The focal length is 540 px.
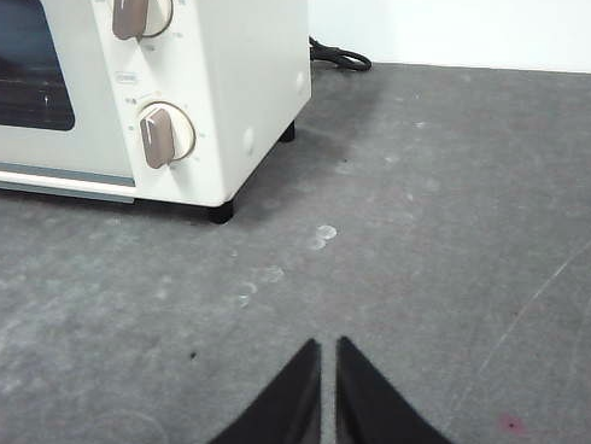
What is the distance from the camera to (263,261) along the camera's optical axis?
0.348m

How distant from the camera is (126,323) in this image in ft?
1.006

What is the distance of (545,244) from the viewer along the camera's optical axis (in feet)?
1.143

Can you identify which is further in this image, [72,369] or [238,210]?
[238,210]

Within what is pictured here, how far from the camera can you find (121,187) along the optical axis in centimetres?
37.2

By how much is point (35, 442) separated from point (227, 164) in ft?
0.594

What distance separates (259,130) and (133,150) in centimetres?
9.0

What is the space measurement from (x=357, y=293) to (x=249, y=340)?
7.0 centimetres

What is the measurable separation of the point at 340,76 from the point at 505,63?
0.660 ft

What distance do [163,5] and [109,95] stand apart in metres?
0.073

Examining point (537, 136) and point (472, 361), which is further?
point (537, 136)

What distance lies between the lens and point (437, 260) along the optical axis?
0.341 m

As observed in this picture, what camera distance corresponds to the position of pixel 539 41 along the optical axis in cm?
62.4

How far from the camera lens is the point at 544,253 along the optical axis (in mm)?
340

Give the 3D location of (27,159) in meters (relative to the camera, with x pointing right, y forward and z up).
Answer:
(-0.183, 0.386, 0.043)

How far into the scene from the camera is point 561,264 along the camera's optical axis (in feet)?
1.083

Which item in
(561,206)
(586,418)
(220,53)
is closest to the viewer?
(586,418)

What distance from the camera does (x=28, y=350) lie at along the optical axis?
0.963 feet

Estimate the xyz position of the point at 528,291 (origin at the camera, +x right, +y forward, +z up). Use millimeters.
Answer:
(136, 311, -41)

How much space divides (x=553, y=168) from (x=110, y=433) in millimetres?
375

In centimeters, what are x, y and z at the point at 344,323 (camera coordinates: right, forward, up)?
(2.7, 29.6, -5.6)

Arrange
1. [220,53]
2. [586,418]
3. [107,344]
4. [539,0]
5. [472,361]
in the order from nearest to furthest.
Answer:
[586,418] < [472,361] < [107,344] < [220,53] < [539,0]

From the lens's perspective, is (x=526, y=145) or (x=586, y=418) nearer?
(x=586, y=418)
